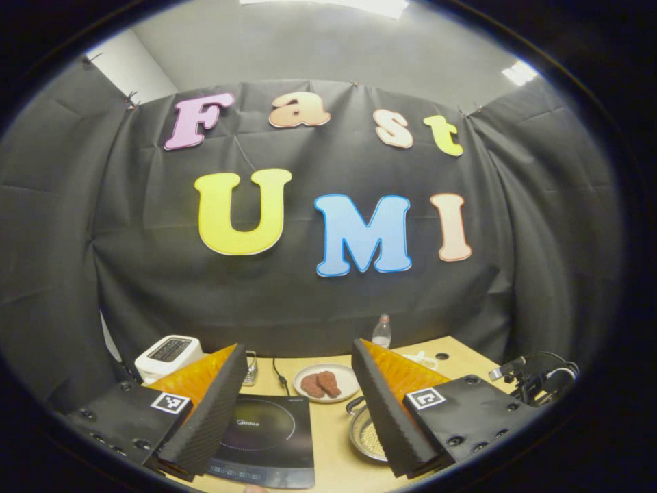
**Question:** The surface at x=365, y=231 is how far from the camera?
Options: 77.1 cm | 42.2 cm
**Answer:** 77.1 cm

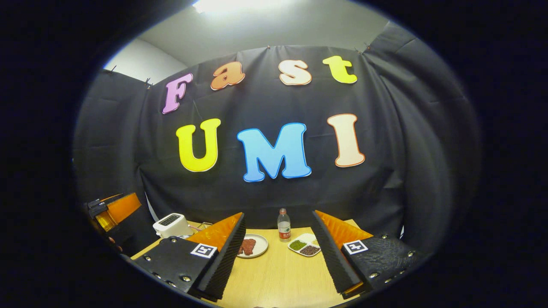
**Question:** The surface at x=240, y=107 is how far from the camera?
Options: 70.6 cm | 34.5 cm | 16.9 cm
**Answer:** 70.6 cm

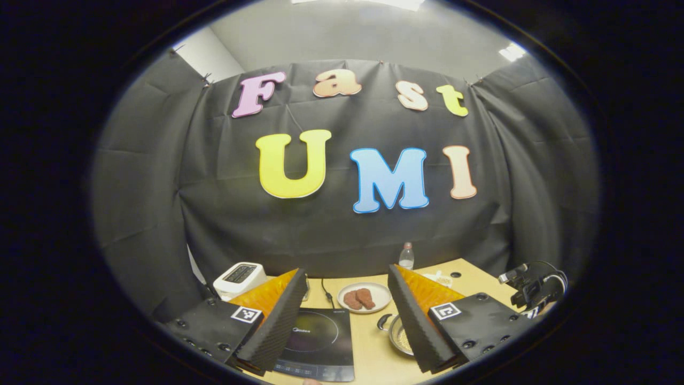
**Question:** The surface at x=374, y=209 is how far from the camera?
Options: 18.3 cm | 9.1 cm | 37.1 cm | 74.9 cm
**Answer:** 74.9 cm

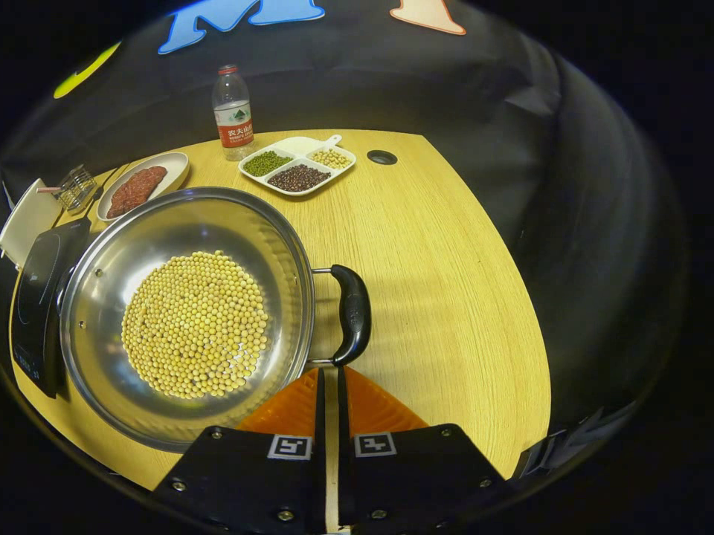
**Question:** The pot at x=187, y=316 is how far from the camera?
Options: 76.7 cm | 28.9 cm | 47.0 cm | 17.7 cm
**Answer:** 17.7 cm

